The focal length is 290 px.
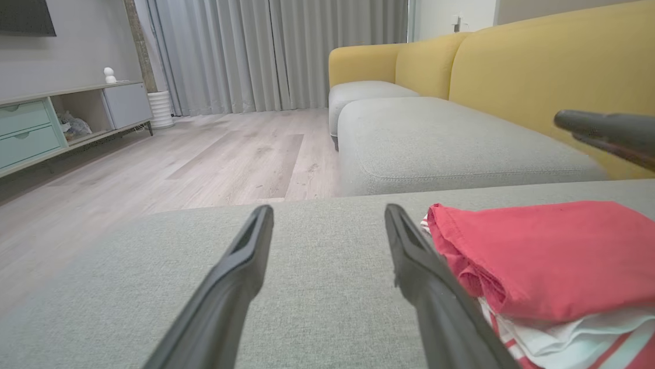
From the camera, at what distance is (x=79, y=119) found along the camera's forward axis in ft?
6.72

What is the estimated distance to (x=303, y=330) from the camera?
0.678 ft

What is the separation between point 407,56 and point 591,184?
2.04 m

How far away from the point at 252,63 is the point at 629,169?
3511 mm

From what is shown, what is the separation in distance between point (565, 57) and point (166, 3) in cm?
383.7

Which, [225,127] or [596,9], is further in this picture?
[225,127]

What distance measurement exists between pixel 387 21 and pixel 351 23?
404mm

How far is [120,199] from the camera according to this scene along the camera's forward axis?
1365 mm

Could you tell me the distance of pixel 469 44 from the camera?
1333mm

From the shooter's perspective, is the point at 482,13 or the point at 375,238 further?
the point at 482,13

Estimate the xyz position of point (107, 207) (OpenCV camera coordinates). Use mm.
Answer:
(-1021, 107, 1289)

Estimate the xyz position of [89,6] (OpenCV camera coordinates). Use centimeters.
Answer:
(-201.1, -150.6, 231.4)

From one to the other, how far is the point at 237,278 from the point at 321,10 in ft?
12.11

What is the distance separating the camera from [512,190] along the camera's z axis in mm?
415

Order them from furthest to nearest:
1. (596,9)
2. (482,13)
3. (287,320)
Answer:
(482,13) → (596,9) → (287,320)

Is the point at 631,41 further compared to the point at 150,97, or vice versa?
the point at 150,97

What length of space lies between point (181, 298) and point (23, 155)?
6.465ft

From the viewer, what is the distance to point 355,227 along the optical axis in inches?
13.03

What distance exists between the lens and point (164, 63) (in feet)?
11.14

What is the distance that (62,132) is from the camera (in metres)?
1.70

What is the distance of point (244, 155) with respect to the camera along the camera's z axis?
1913 millimetres

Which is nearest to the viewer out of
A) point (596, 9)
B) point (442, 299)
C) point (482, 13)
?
point (442, 299)

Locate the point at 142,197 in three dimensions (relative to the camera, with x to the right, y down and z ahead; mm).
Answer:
(-908, 64, 1376)
